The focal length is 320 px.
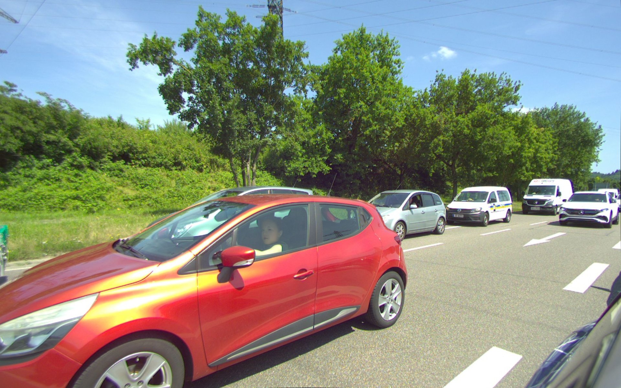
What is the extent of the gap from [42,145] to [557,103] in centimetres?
5711

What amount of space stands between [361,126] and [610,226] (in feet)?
58.0

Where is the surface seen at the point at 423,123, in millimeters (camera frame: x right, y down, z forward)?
(9432, -5150, 25818)

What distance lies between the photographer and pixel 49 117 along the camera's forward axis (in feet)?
52.2

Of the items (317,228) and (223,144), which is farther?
(223,144)

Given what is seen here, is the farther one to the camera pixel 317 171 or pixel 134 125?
pixel 317 171

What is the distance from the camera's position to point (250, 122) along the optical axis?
42.4 feet

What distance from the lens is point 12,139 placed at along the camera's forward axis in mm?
14655

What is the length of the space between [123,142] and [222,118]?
37.8 ft

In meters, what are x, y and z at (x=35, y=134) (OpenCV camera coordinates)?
(-13.86, -2.77, 16.43)

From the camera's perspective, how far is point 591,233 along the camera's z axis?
11575 millimetres

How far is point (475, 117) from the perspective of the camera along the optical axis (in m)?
22.8

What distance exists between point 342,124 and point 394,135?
14.2 ft

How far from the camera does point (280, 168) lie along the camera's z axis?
28.6m

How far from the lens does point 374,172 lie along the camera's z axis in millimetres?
38633

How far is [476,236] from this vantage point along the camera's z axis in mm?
10707

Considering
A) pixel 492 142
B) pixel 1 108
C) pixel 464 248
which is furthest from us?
pixel 492 142

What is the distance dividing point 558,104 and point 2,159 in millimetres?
58923

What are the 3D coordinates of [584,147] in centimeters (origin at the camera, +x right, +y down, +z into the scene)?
(3744, -554, 4324)

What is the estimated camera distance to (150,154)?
67.5 ft

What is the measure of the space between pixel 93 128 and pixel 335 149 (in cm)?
1728

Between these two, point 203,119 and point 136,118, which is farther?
point 136,118

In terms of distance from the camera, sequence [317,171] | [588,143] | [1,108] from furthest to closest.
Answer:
[588,143]
[317,171]
[1,108]
